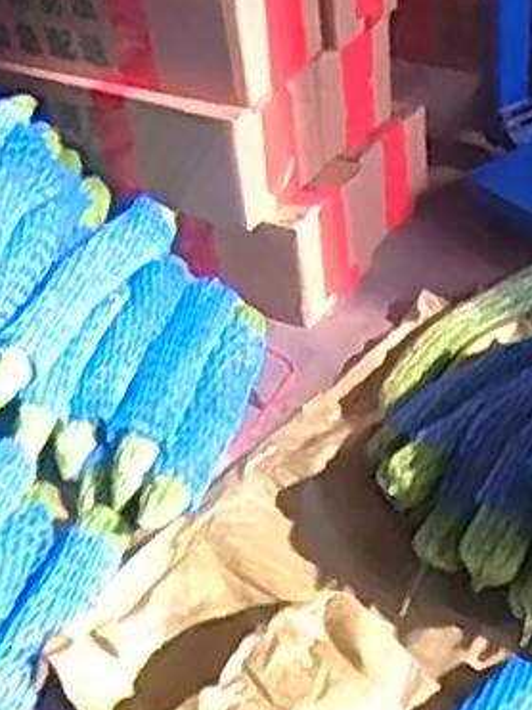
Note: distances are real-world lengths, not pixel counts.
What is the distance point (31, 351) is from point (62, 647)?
0.937ft

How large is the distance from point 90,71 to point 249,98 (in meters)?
0.19

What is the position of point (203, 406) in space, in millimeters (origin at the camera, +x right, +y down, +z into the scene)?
(-58, 49, 1153)

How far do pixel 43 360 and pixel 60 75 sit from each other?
0.34 meters

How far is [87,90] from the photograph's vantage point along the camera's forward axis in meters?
1.27

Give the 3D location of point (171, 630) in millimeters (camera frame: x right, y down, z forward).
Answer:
(-77, 227, 1007)

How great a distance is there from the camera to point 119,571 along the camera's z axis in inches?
40.69

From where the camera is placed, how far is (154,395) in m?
1.13

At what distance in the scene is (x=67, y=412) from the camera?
1119 mm

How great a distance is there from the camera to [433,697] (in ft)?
2.98

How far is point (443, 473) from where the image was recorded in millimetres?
1015

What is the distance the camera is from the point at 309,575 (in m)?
1.03

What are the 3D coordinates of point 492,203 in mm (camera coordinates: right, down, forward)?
(249, -166, 1317)

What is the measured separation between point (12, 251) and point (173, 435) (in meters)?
0.24

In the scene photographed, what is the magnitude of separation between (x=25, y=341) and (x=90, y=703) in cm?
34.1

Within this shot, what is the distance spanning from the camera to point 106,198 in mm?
1293

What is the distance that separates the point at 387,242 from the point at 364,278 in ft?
0.27

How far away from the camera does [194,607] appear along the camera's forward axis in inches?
40.18
